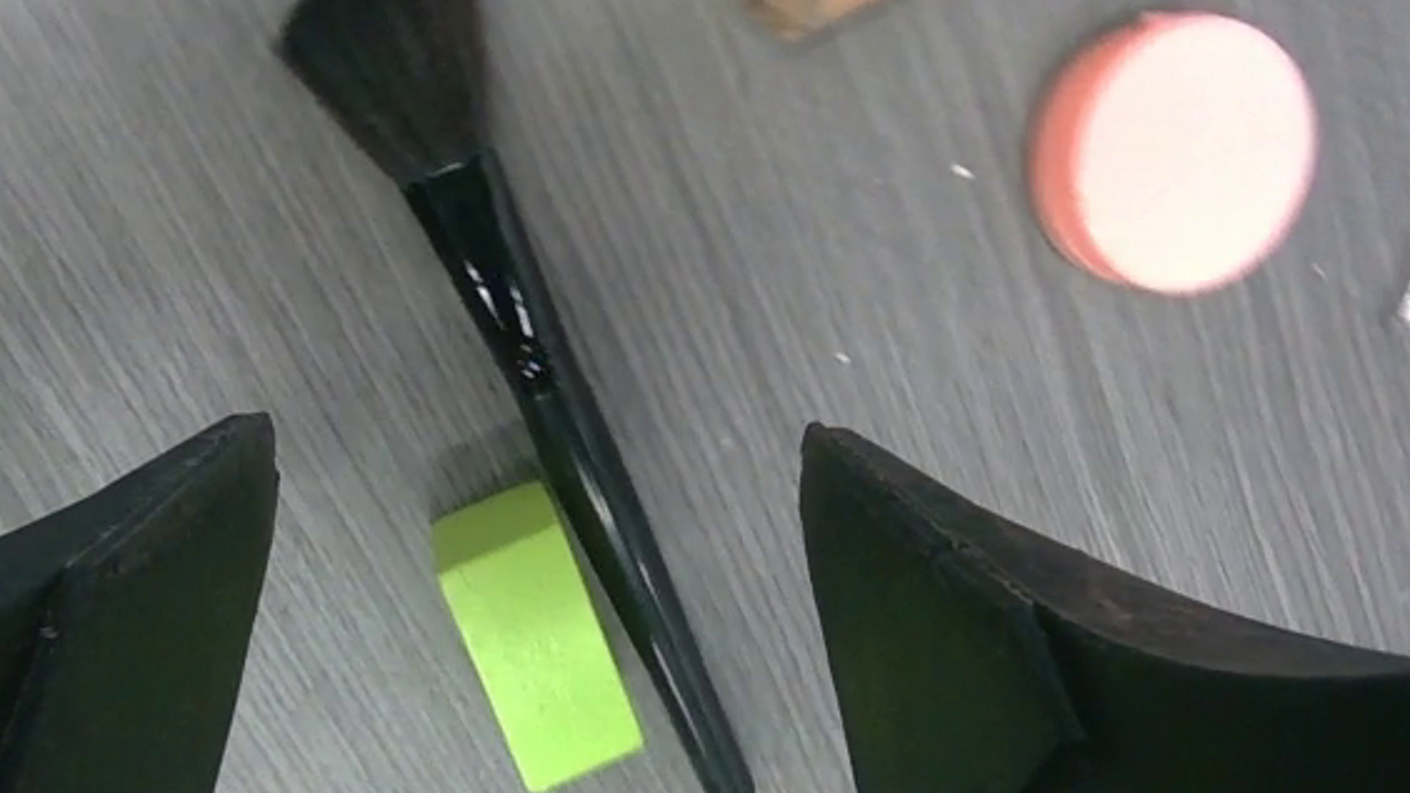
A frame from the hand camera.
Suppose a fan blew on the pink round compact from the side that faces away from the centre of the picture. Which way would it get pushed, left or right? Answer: left
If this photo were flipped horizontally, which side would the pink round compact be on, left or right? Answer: left
